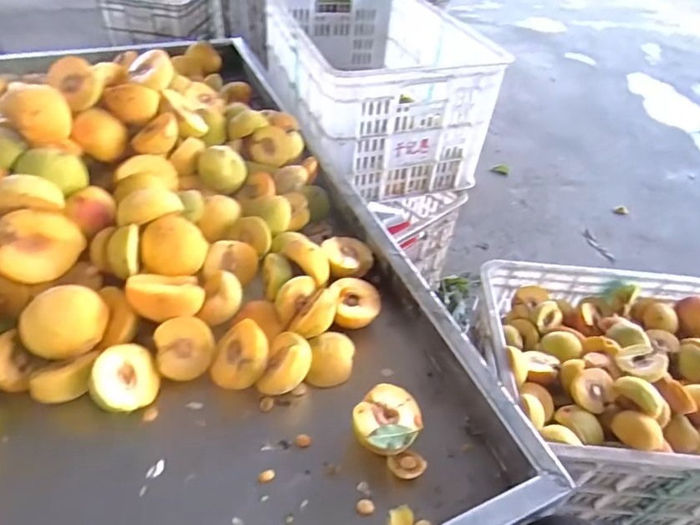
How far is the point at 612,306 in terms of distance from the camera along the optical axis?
35.05 inches

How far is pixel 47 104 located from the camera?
0.58 metres

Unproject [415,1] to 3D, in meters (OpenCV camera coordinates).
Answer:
(0.163, -0.653, 1.200)

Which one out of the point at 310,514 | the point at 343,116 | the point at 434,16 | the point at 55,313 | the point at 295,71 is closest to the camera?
the point at 310,514

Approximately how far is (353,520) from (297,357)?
0.511 feet

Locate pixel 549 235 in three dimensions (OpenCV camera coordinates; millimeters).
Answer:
(621, -84, 1484)

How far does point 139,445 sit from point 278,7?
0.95 metres

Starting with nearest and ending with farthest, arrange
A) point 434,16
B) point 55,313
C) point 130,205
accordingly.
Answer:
1. point 55,313
2. point 130,205
3. point 434,16

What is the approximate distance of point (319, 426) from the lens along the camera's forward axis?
497mm

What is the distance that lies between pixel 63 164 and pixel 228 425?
37.5cm

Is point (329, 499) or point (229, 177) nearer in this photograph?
point (329, 499)

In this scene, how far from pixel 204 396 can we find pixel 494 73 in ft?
2.48

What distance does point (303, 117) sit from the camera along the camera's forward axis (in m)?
0.98

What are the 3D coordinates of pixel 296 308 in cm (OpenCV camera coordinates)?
(-6.3, 5.4, 56.8)

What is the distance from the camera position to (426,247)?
1.04m

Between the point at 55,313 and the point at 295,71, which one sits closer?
the point at 55,313

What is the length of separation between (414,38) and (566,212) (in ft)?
2.65

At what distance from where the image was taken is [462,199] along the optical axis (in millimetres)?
1052

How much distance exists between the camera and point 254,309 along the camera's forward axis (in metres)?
0.57

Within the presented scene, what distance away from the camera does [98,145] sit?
638 mm

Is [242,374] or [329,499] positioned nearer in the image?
[329,499]

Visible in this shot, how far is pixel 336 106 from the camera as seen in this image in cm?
82.2

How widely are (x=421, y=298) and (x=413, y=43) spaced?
3.030 feet
